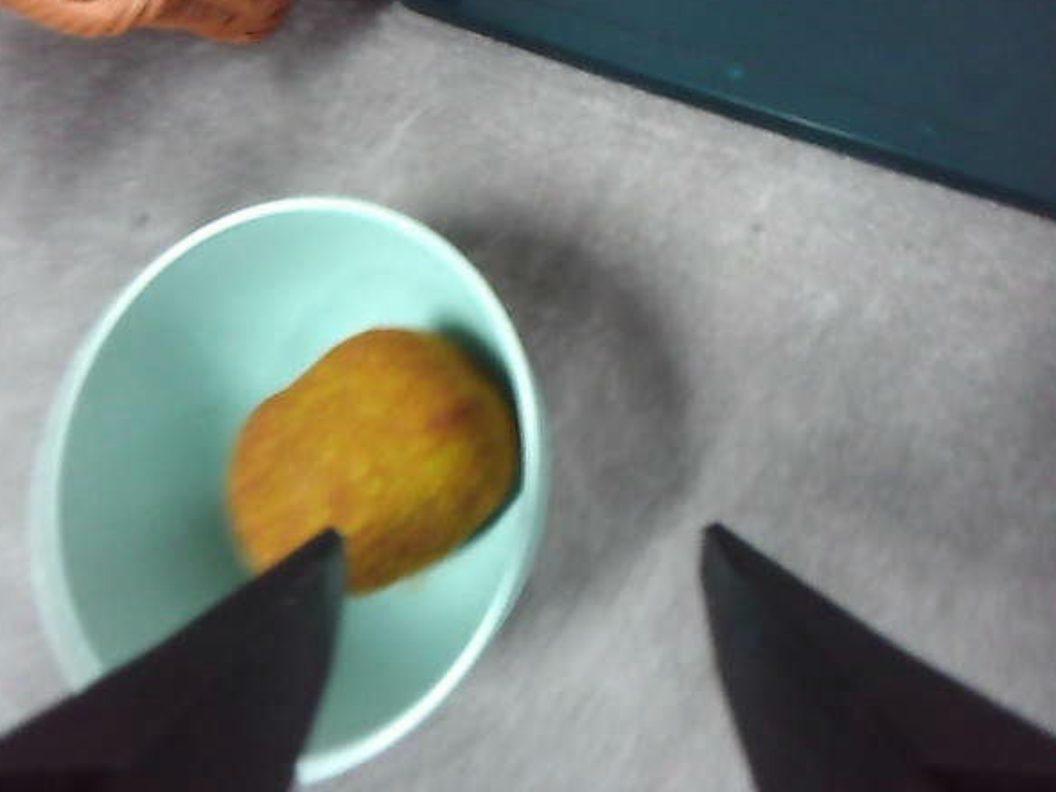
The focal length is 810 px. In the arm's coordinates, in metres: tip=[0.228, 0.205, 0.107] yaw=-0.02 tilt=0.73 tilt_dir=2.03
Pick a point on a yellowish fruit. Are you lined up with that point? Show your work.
Yellowish fruit: pixel (376, 455)
Spot straight below the gripper: (649, 564)
Offset right in the picture ≈ -0.048 m
Offset up in the picture ≈ 0.021 m
Picture right, in the arm's axes = (cos(yaw), sin(yaw)) = (cos(-0.02), sin(-0.02)) = (1.000, -0.020)
Picture up, in the arm's axes = (-sin(yaw), cos(yaw)) = (0.020, 1.000)
Move = offset right * picture right + offset up * picture up = -0.048 * (1.000, -0.020) + 0.021 * (0.020, 1.000) = (-0.048, 0.022) m
New position = tip + move = (0.228, 0.205) + (-0.048, 0.022) = (0.180, 0.227) m
Distance to move = sqrt((-0.048)^2 + 0.022^2) = 0.053 m
Lined up (within 0.02 m)? 0.053 >= 0.02, so no
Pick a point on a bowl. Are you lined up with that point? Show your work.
Bowl: pixel (130, 381)
Spot straight below the gripper: (649, 564)
Offset right in the picture ≈ -0.111 m
Offset up in the picture ≈ 0.040 m
Picture right, in the arm's axes = (cos(yaw), sin(yaw)) = (cos(-0.02), sin(-0.02)) = (1.000, -0.020)
Picture up, in the arm's axes = (-sin(yaw), cos(yaw)) = (0.020, 1.000)
Move = offset right * picture right + offset up * picture up = -0.111 * (1.000, -0.020) + 0.040 * (0.020, 1.000) = (-0.110, 0.042) m
New position = tip + move = (0.228, 0.205) + (-0.110, 0.042) = (0.118, 0.247) m
Distance to move = sqrt((-0.110)^2 + 0.042^2) = 0.118 m
Lined up (within 0.02 m)? 0.118 >= 0.02, so no
